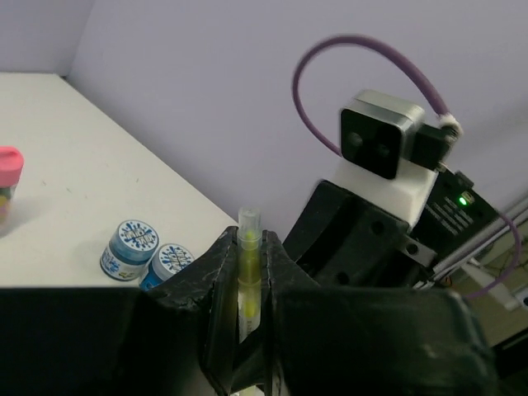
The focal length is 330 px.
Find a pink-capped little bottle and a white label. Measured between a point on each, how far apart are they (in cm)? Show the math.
Pink-capped little bottle: pixel (11, 160), depth: about 36.7 cm
White label: pixel (114, 267), depth: about 46.7 cm
Offset across the image: about 16.0 cm
Depth offset = 46.7 - 36.7 = 10.0 cm
Distance = sqrt(offset across the image^2 + depth offset^2) = sqrt(16.0^2 + 10.0^2) = 18.9 cm
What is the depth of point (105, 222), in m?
0.547
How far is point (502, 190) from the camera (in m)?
0.654
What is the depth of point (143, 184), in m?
0.683
